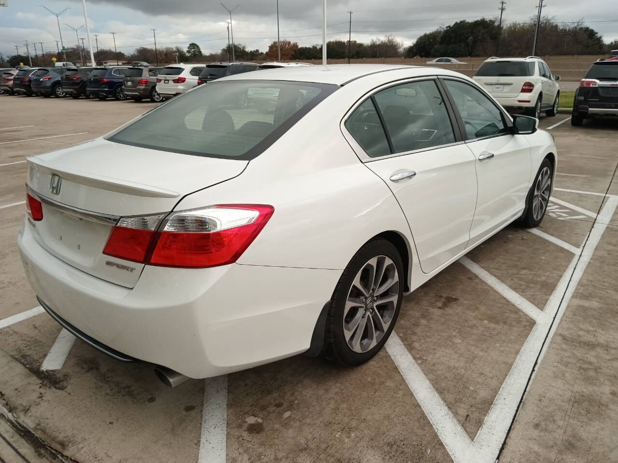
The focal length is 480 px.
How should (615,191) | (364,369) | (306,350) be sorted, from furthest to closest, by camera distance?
1. (615,191)
2. (364,369)
3. (306,350)

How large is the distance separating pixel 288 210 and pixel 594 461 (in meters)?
1.72

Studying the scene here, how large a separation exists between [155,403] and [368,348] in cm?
118

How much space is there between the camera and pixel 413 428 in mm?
2297

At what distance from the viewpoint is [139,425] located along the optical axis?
233 cm

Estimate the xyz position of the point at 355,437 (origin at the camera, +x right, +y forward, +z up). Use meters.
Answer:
(0.21, 2.24, -0.96)

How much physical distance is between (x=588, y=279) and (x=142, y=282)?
3.50 meters

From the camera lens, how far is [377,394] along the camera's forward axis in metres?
2.53

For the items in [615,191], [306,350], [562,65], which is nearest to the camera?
[306,350]

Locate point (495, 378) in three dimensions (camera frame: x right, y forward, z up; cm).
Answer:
(103, 265, -81)

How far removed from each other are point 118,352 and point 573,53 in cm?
7095

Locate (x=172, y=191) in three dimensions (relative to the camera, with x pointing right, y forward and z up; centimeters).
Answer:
(-54, 191, 16)

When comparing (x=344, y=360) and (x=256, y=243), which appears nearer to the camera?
(x=256, y=243)

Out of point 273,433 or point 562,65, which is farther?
point 562,65

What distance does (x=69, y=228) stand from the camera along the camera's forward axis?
224 cm

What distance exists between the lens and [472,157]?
11.1 ft

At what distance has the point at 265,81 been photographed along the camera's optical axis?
301 cm

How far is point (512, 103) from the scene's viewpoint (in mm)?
12516

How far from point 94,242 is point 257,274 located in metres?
0.75

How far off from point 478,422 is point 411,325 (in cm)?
95

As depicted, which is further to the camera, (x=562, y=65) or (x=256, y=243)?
(x=562, y=65)

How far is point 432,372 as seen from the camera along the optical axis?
2713 mm

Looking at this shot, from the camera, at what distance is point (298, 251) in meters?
2.09
